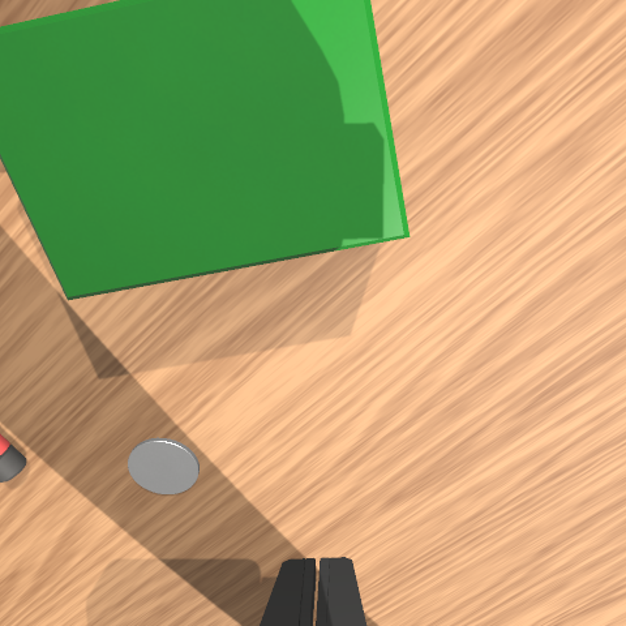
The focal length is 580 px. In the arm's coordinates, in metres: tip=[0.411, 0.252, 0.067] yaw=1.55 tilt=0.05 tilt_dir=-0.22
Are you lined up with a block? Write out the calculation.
Block: pixel (189, 134)
Spot straight below the gripper: (332, 366)
Gap right in the image ≈ -0.023 m
Gap up in the image ≈ 0.080 m
Image right, in the arm's axes = (cos(yaw), sin(yaw)) = (cos(1.55), sin(1.55)) = (0.021, 1.000)
Image up, in the arm's axes = (-sin(yaw), cos(yaw)) = (-1.000, 0.021)
Move = gap right × image right + gap up × image up = -0.023 × (0.021, 1.000) + 0.080 × (-1.000, 0.021) = (-0.080, -0.021) m
Goal = tip + move = (0.411, 0.252) + (-0.080, -0.021) = (0.331, 0.231) m
Length of the move = √((-0.080)² + (-0.021)²) = 0.083 m
Lined up (within 0.02 m)? 0.083 ≥ 0.02, so no
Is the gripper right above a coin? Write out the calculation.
Coin: pixel (163, 466)
Spot straight below the gripper: (332, 366)
Gap right in the image ≈ -0.059 m
Gap up in the image ≈ -0.037 m
Image right, in the arm's axes = (cos(yaw), sin(yaw)) = (cos(1.55), sin(1.55)) = (0.021, 1.000)
Image up, in the arm's axes = (-sin(yaw), cos(yaw)) = (-1.000, 0.021)
Move = gap right × image right + gap up × image up = -0.059 × (0.021, 1.000) + (-0.037) × (-1.000, 0.021) = (0.036, -0.060) m
Goal = tip + move = (0.411, 0.252) + (0.036, -0.060) = (0.447, 0.192) m
Length of the move = √(0.036² + (-0.060)²) = 0.070 m
Lined up (within 0.02 m)? 0.070 ≥ 0.02, so no
